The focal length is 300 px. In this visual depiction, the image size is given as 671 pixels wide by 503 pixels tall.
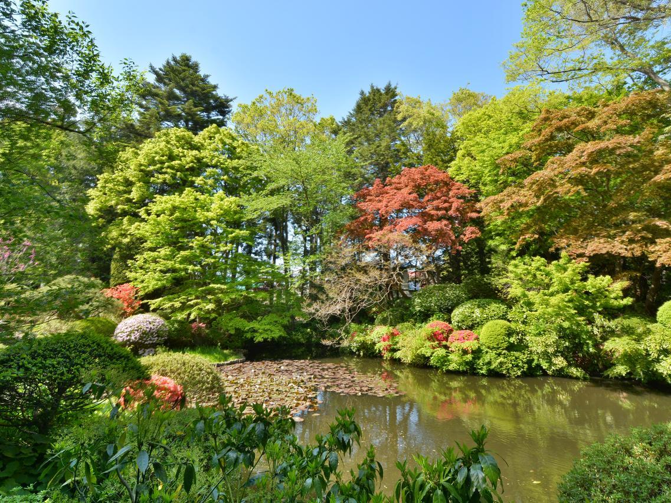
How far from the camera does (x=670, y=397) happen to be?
5.64 m

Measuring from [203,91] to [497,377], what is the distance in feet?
63.6

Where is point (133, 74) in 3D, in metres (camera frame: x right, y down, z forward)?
(-2.79, -2.45, 4.26)

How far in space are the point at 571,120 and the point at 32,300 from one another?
11472mm

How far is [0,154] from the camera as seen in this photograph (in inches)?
117

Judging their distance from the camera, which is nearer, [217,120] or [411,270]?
[411,270]

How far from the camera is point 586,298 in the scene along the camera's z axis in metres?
6.81

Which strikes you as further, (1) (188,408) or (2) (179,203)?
(2) (179,203)

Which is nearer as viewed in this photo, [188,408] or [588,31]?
[188,408]

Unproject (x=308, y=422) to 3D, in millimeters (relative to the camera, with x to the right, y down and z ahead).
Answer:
(-437, 2774, 4950)

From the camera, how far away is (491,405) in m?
5.56

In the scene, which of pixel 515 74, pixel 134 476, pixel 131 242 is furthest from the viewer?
pixel 131 242

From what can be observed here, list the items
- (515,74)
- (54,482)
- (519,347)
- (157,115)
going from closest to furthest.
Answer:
(54,482)
(519,347)
(515,74)
(157,115)

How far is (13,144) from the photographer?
3090 millimetres

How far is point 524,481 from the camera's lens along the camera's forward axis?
3.20 m

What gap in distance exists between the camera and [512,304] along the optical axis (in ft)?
31.2

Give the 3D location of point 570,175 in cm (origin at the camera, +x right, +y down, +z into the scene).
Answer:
(588, -191, 754)

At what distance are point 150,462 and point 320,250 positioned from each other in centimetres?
1201

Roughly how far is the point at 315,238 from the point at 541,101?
10.2 metres

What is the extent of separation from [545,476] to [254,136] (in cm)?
1542

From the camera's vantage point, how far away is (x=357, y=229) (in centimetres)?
1216

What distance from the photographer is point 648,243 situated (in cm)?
685

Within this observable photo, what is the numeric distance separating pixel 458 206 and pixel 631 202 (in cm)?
447
